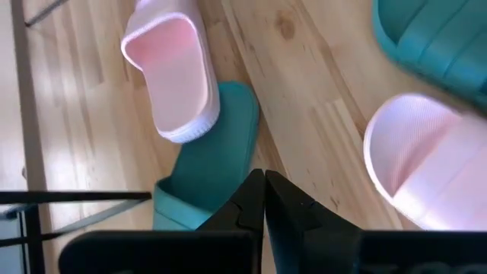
### Suppose the wide strap seen at 435,199 were carried across to the other side of the gripper. Would the gripper then be to the left of it, as the camera sees it? Return JSON.
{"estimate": "no"}

### Would a person facing the camera need to reach to their left to get the green slide seen at 430,30? Return JSON.
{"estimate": "yes"}

### Suppose a light puff of air blows the wide strap seen at 435,199 slightly toward the camera's right. Do the wide strap seen at 435,199 and the pale pink rubber slide seen at 164,46 end up closer together or further apart? Return JSON.
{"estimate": "further apart"}

### Turn the image a quarter turn counterclockwise. Which of the green slide seen at 430,30 or the wide strap seen at 435,199 would then be further left? Return JSON.
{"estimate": "the green slide"}

### If a scanner swept across the photo starting from its right edge, which would it reach first, the pale pink rubber slide seen at 164,46 or the green slide seen at 430,30? Return JSON.
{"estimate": "the green slide"}

### In the OpenGL convention, where the camera looks down the negative z axis, which object has a z value nearer to zero, the pale pink rubber slide seen at 164,46 or the green slide seen at 430,30? Return JSON.
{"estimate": "the green slide"}

